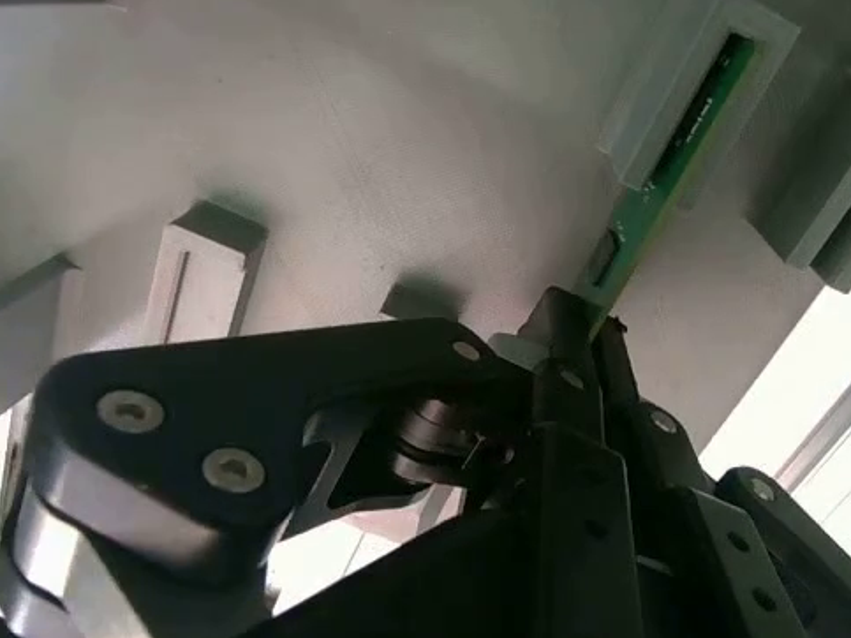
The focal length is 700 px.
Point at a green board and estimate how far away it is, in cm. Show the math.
Location: (640, 215)
Endpoints: (587, 297), (753, 45)
Apparent span = √((753 - 587)² + (297 - 45)²) = 302 px
Real span ≈ 5.8 cm
Depth = focal length × real span / apparent span = 700 × 5.8 / 302 = 13.4 cm
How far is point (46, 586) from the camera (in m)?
0.075
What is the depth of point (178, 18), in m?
0.133
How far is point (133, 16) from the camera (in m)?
0.133
